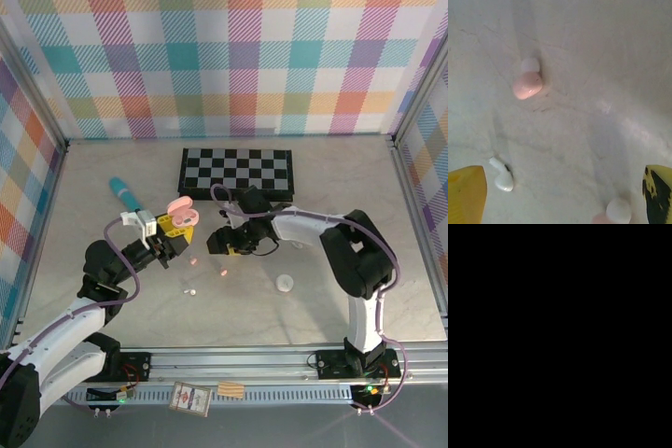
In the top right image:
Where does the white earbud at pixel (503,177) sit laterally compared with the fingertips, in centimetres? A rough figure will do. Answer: 5 centimetres left.
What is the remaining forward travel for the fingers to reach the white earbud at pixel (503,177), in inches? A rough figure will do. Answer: That'd be 3 inches.
